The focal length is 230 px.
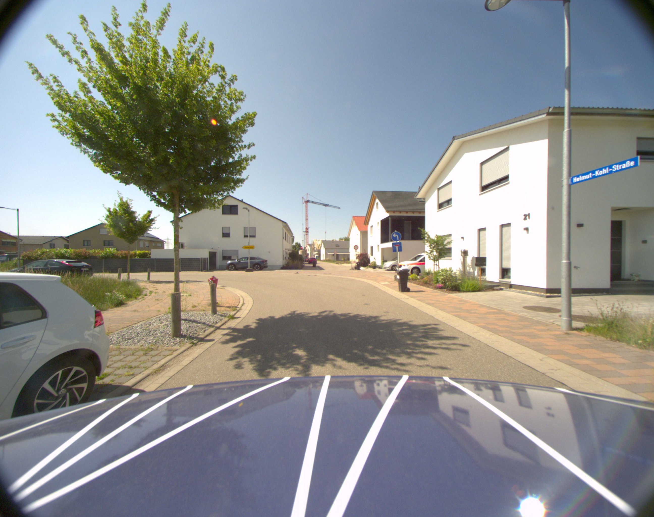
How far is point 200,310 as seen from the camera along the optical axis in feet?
24.3

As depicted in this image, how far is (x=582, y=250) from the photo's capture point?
7479 millimetres

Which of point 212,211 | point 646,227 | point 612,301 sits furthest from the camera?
point 646,227

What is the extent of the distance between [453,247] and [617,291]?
19.6 ft

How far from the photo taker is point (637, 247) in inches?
321

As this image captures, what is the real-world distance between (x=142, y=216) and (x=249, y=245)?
13.9 meters

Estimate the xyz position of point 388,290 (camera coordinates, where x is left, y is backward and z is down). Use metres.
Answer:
(-2.87, -10.93, 1.42)

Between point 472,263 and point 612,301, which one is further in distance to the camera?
point 472,263

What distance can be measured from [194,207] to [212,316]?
286cm

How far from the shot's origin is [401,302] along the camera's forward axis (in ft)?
27.6

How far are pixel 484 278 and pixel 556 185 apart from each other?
12.2ft

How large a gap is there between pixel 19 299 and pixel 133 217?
1773cm

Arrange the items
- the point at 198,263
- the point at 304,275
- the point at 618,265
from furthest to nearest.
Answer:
the point at 198,263 → the point at 304,275 → the point at 618,265

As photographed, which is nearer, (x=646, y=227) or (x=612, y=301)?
(x=612, y=301)

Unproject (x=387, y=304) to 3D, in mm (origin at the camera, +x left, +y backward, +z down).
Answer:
(-2058, -7928, 1501)

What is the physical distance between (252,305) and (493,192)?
1094cm

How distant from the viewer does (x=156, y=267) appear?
77.5 ft

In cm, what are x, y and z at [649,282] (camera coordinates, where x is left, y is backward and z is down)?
(-1101, -787, 74)

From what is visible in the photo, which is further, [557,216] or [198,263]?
[198,263]

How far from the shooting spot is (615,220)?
8.36 metres

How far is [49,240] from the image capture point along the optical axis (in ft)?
211

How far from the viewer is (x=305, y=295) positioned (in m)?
10.2

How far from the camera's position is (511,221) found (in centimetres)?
884
